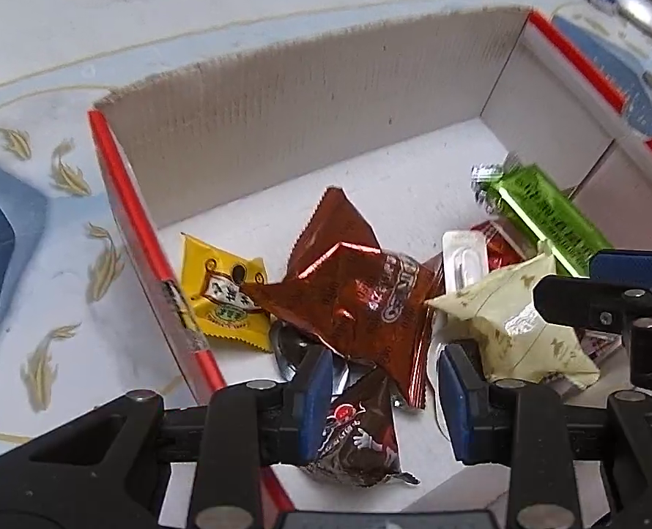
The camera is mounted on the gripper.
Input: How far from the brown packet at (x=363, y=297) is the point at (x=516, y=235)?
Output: Around 92 millimeters, point to point.
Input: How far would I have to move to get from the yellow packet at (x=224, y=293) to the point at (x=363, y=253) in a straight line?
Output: approx 70 millimeters
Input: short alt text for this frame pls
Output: Gripper over a box of wrapped items
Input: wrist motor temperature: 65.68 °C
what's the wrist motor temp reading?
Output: 65.68 °C
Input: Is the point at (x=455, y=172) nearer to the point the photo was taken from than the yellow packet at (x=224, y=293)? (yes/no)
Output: No.
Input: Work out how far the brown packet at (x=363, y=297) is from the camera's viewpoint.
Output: It's about 257 millimeters away.
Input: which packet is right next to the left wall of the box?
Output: The yellow packet with the cartoon cow face is next to the left wall.
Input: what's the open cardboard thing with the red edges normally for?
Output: holding or storing items
